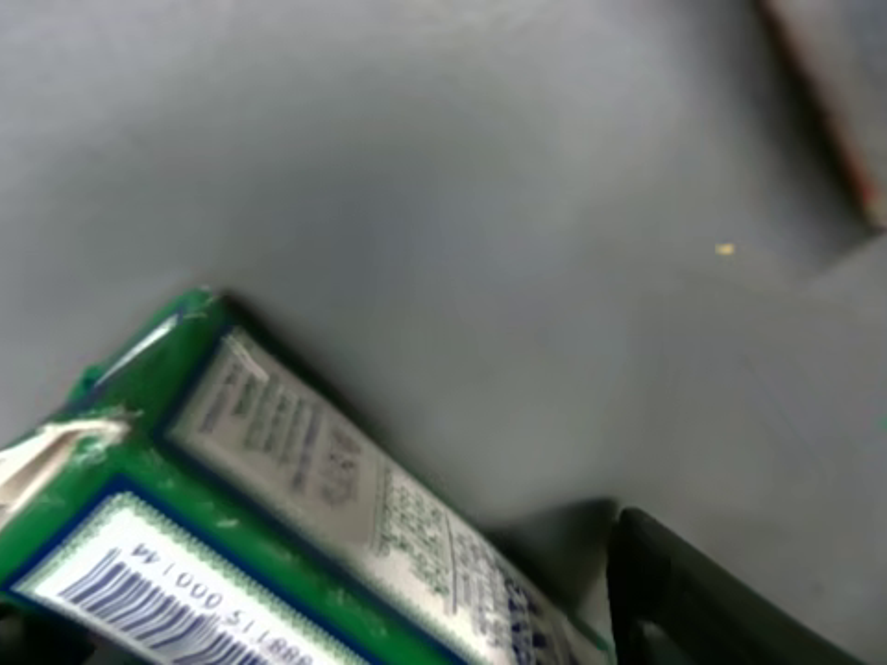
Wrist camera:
Would moving right or moving left take the gripper toward the white barcode label near [150, 595]?
left

Gripper should close in on the green box near [283, 484]. Down or up in the image?
up

are my fingertips right of the green box near [283, 484]?
yes

